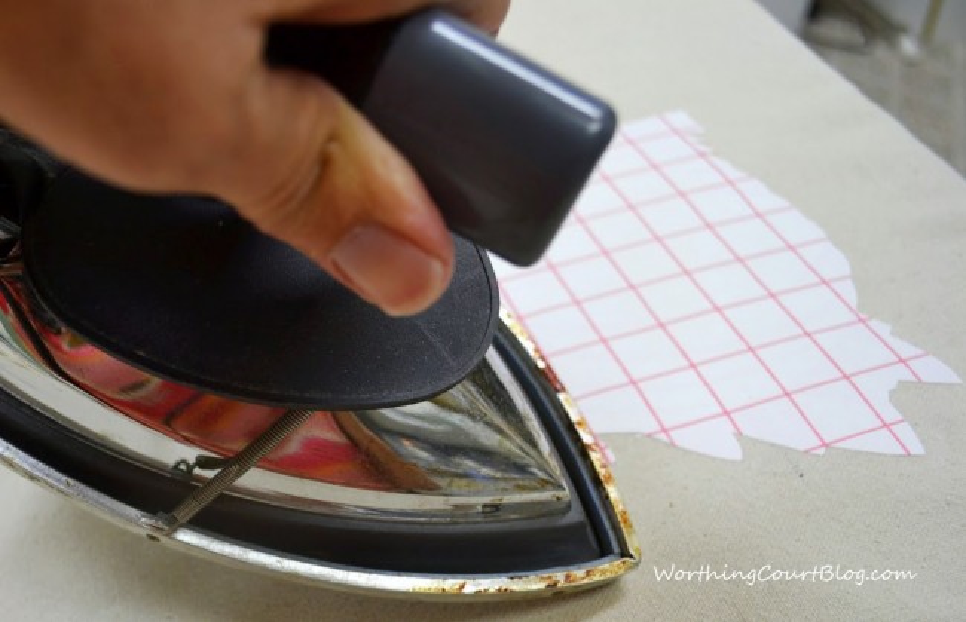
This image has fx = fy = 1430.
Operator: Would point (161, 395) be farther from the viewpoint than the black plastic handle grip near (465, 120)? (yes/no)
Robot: Yes
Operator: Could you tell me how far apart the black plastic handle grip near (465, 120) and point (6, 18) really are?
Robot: About 9.0 cm
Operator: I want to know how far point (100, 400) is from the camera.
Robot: About 41.6 cm
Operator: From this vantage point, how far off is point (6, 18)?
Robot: About 25.8 cm
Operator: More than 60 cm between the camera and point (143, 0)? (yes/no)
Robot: No
